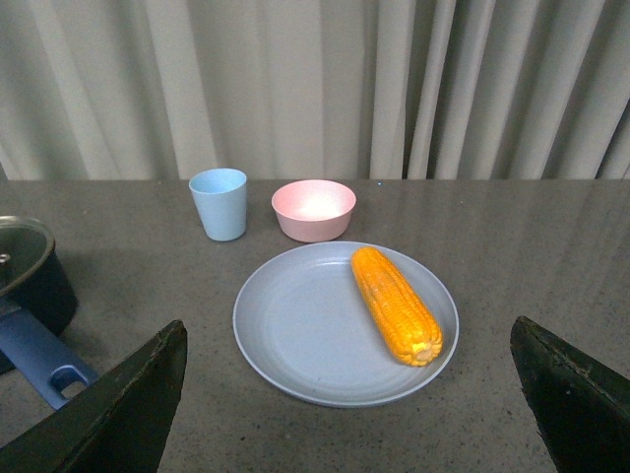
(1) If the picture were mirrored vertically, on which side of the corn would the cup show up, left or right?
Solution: left
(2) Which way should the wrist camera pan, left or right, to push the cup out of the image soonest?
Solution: right
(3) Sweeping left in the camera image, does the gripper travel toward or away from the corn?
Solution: away from
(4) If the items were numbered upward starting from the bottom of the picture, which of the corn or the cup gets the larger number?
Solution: the cup
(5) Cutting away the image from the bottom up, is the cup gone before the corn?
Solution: no
